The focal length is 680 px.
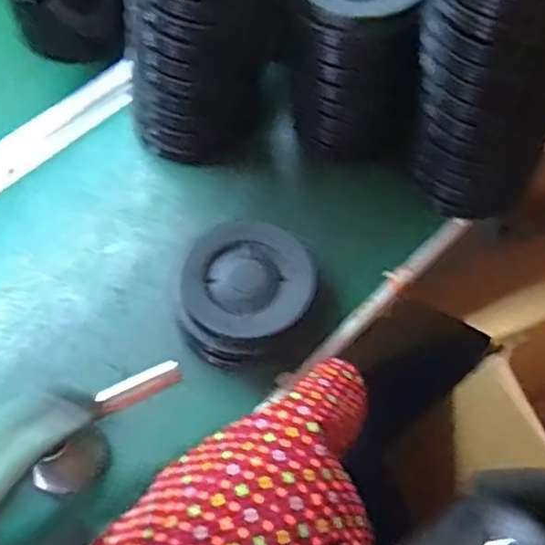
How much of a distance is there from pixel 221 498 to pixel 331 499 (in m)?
0.075

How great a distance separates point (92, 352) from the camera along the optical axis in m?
0.580

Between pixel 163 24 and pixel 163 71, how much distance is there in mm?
51

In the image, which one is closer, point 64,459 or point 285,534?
point 285,534

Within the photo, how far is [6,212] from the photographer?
0.646 meters

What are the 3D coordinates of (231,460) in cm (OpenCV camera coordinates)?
(-2.7, 12.3, 44.5)

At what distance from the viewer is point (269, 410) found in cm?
47.5

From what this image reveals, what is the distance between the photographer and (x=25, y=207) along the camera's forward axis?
0.646 meters

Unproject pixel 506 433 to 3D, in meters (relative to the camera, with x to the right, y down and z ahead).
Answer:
(0.202, 0.139, 0.584)

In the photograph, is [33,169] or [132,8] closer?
[132,8]

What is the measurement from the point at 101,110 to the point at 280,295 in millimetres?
287

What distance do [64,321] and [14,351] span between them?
48mm

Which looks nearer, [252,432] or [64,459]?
[252,432]

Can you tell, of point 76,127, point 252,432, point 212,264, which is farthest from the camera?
point 76,127

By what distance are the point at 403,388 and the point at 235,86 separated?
0.497 meters

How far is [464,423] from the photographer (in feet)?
2.039

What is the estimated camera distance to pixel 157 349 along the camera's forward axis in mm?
574

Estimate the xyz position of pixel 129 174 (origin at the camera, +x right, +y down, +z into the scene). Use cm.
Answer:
(-13.8, -9.4, 66.2)

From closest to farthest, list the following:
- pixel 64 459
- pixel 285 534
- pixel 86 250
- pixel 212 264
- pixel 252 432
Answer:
pixel 285 534 < pixel 252 432 < pixel 64 459 < pixel 212 264 < pixel 86 250

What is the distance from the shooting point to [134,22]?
59.8 centimetres

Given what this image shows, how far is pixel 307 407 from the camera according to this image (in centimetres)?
47.9

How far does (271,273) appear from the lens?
56.5 cm

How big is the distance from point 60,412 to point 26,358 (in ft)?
0.767
